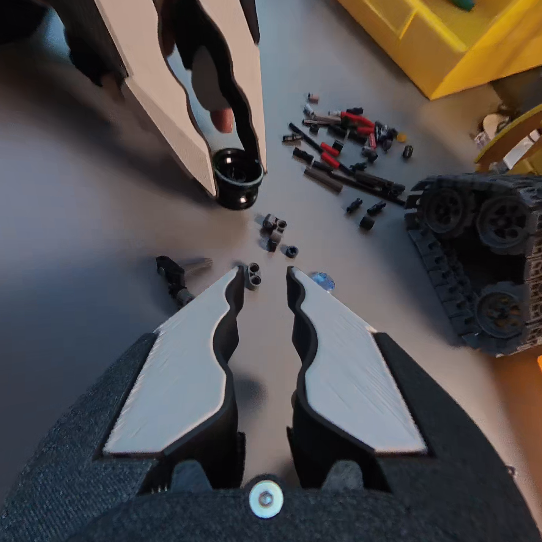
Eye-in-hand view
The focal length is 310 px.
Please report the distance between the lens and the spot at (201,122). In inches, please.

About 9.3 in.

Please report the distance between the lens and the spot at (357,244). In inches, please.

About 8.7 in.

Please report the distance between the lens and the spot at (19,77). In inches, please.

About 8.3 in.

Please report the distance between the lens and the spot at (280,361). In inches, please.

About 6.6 in.

